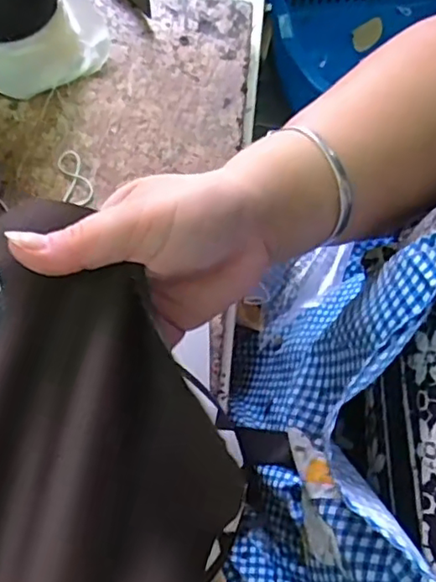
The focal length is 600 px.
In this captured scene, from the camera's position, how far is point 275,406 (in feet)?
1.503

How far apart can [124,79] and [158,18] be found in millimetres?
67

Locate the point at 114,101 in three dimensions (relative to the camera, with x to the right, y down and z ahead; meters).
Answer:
(-0.080, -0.148, 0.463)

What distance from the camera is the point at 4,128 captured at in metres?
0.451

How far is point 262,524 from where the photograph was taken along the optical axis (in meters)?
0.439

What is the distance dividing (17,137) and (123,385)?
28.3 centimetres

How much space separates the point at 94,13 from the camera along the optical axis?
476 millimetres

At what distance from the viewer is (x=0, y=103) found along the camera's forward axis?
45.8 cm

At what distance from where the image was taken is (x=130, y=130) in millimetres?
454

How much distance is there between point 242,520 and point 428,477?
0.802 ft

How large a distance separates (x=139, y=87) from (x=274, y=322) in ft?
0.714

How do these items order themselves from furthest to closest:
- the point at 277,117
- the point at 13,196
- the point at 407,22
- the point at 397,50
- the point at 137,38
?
the point at 407,22, the point at 277,117, the point at 137,38, the point at 13,196, the point at 397,50

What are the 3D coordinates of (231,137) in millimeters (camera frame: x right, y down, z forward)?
(10, -117, 453)

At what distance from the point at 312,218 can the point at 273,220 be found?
0.026 meters

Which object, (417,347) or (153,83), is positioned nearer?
(417,347)

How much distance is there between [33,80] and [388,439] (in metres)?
0.363

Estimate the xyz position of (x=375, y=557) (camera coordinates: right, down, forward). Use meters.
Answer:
(0.061, 0.103, 0.238)

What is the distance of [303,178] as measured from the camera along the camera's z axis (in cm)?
28.3

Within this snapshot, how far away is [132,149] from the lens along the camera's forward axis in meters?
0.449

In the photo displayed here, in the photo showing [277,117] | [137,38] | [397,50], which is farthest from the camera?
[277,117]

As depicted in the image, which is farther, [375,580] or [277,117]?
[277,117]

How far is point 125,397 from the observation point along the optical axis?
0.238m

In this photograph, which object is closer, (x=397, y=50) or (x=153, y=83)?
(x=397, y=50)
